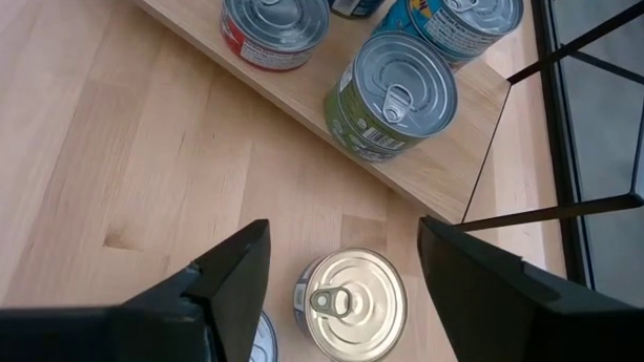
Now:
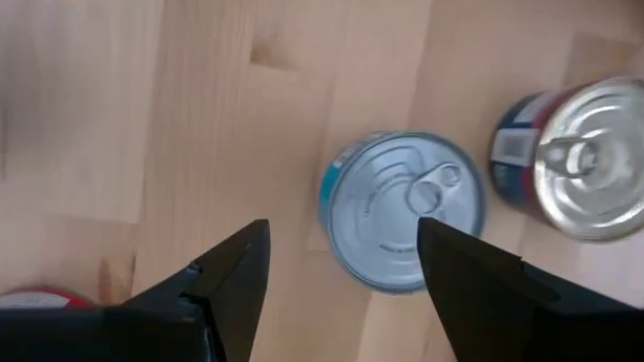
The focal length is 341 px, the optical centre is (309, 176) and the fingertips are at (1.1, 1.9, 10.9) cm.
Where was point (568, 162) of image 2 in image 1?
[333, 305]
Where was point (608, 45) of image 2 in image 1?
[366, 223]
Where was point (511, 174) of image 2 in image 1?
[300, 317]
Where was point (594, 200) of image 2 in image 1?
[355, 333]
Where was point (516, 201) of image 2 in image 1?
[309, 337]
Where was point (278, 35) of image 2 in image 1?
[128, 225]
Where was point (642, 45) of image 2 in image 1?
[387, 222]
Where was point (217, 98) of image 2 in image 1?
[72, 272]
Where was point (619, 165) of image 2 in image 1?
[369, 306]
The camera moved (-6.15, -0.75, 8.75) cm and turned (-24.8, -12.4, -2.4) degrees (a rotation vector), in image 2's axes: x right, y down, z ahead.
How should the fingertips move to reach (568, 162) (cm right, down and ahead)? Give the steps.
Match in image 1: (333, 305)
Lens distortion: small
With the camera's turn undone = (333, 305) rotated by (24.8, 12.4, 2.4) degrees = (404, 155)
Parallax in x = 404 - 568 = -164 px
Pixels from centre = 404 - 309 = 95 px
Depth = (focal length * move right - pixels from centre * move ahead) / parallax = (341 * (-6.15) - 95 * 8.75) / (-164) = (-2097.15 - 831.25) / (-164) = -2928.4 / (-164) = 17.9 cm
Right of the camera ~ 13.8 cm
Down from the camera ~ -0.8 cm
Offset = (right, down, depth) - fingertips = (13.8, -0.8, 17.9) - (1.1, 1.9, 10.9) = (12.7, -2.7, 7.0) cm
Between the fingers? no
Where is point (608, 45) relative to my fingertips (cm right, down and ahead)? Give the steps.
Match in image 1: (366, 223)
Lens distortion: small
With the camera's turn undone = (366, 223) rotated by (24.8, 12.4, 2.4) degrees = (452, 74)
Parallax in x = 452 - 608 = -156 px
Pixels from centre = 452 - 309 = 143 px
Depth = (focal length * move right - pixels from centre * move ahead) / parallax = (341 * (-6.15) - 143 * 8.75) / (-156) = (-2097.15 - 1251.25) / (-156) = -3348.4 / (-156) = 21.5 cm
Right of the camera ~ 19.1 cm
Down from the camera ~ -8.4 cm
Offset = (right, down, depth) - fingertips = (19.1, -8.4, 21.5) - (1.1, 1.9, 10.9) = (18.0, -10.3, 10.6) cm
Between the fingers? no
